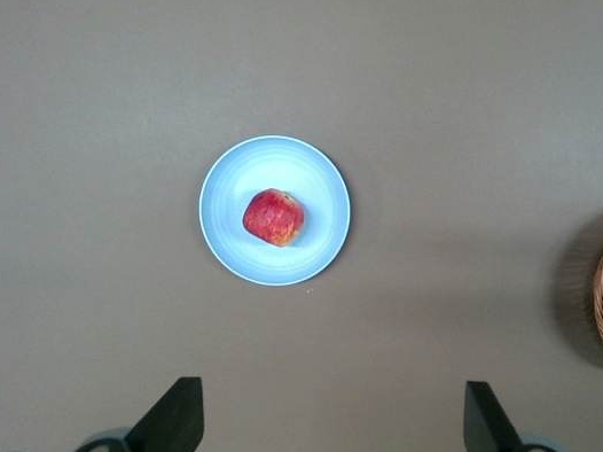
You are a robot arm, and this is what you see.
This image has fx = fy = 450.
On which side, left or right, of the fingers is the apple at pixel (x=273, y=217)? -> Left.
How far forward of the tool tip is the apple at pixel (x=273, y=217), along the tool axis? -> 38.1 centimetres.
